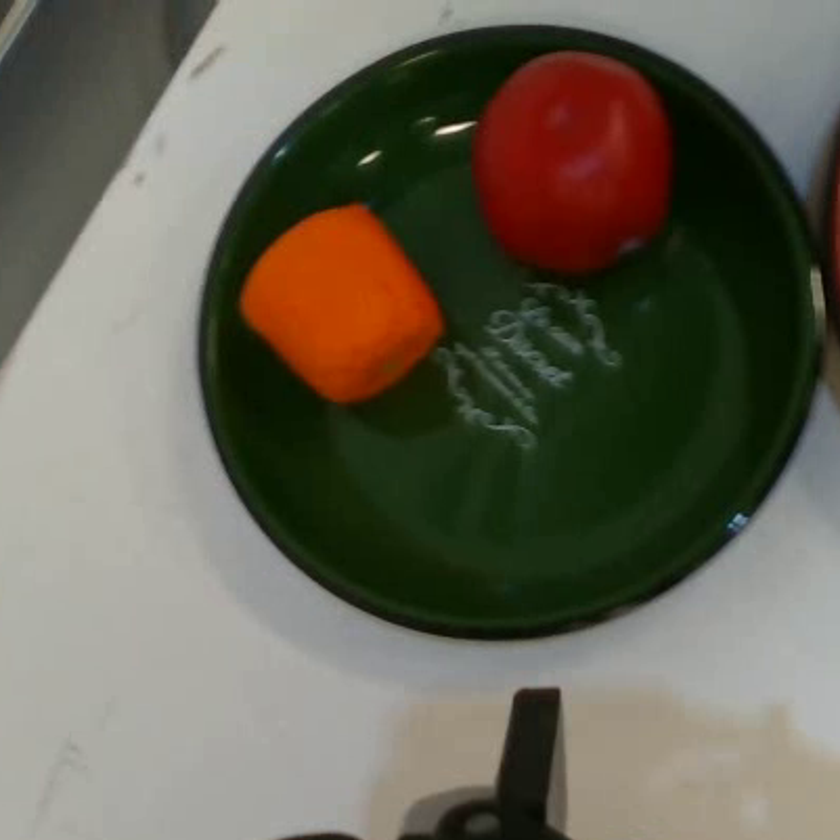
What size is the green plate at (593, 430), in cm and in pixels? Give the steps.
Real size ≈ 21.9 cm
Edges: (247, 507), (772, 157)
Size in pixels = sqrt((772 - 247)^2 + (507 - 157)^2) = 631 px
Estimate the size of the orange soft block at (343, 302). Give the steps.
Real size ≈ 6.3 cm
Edges: (280, 236), (407, 370)
Size in pixels = sqrt((407 - 280)^2 + (370 - 236)^2) = 185 px
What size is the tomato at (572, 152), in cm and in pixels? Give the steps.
Real size ≈ 7.3 cm
Edges: (572, 53), (572, 273)
Size in pixels = 273 - 53 = 220 px
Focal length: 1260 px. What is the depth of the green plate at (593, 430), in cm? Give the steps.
Distance from the camera = focal length * real size / size in pixels = 1260 * 21.9 / 631 = 43.7 cm
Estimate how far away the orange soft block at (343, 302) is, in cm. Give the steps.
Distance from the camera = focal length * real size / size in pixels = 1260 * 6.3 / 185 = 42.9 cm
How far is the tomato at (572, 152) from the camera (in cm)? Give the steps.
Distance from the camera = focal length * real size / size in pixels = 1260 * 7.3 / 220 = 41.8 cm
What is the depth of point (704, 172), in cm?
45.9
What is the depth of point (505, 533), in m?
0.459
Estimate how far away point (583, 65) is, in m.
0.429
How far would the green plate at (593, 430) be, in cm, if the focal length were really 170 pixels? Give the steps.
Distance from the camera = focal length * real size / size in pixels = 170 * 21.9 / 631 = 5.9 cm
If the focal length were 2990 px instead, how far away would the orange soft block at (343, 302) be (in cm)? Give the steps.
Distance from the camera = focal length * real size / size in pixels = 2990 * 6.3 / 185 = 101.8 cm
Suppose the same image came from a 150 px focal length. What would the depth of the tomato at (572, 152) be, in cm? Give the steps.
Distance from the camera = focal length * real size / size in pixels = 150 * 7.3 / 220 = 5.0 cm
